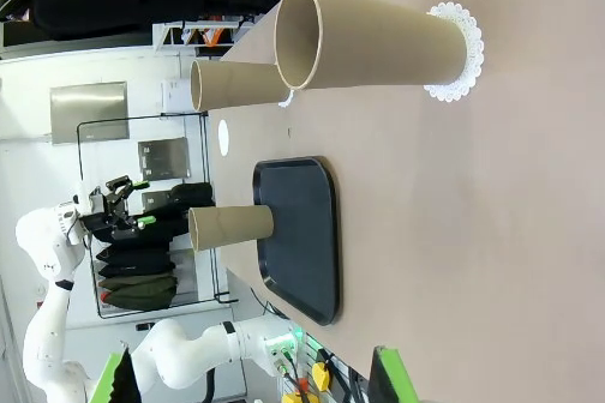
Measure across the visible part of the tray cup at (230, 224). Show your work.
Physical size ≈ 7.1 cm
Edges: (229, 206), (232, 243)
Size in pixels = √((232 − 229)² + (243 − 206)²) = 37 px
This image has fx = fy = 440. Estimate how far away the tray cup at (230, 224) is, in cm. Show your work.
Depth = focal length × physical size ÷ size in pixels = 440 × 7.1 ÷ 37 = 84.4 cm
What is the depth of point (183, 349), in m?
1.110
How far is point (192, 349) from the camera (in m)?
1.123
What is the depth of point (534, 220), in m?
0.294
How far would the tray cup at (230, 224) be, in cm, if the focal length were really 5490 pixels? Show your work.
Depth = focal length × physical size ÷ size in pixels = 5490 × 7.1 ÷ 37 = 1053.5 cm
